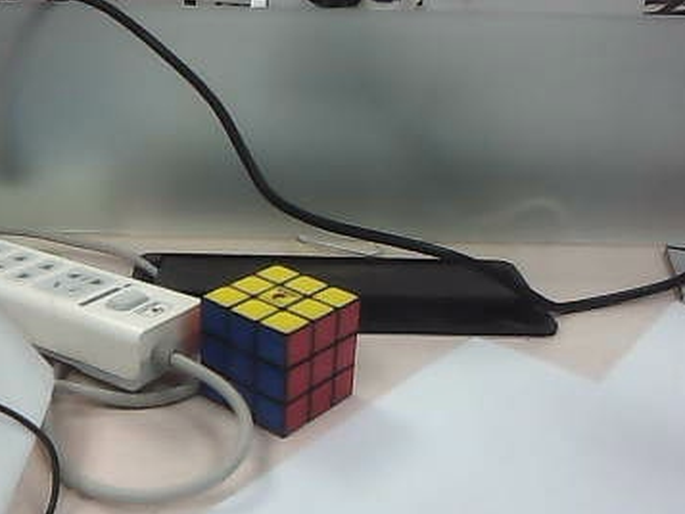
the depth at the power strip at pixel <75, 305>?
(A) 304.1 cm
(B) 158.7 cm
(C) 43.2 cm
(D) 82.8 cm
C

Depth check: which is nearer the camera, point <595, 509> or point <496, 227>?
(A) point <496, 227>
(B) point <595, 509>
B

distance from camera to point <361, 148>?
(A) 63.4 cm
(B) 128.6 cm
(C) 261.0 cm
A

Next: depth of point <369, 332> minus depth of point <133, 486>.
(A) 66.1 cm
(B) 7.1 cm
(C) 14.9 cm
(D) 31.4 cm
C

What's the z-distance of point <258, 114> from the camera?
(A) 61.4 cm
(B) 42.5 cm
A

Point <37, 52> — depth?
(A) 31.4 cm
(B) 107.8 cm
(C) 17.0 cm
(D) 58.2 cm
D

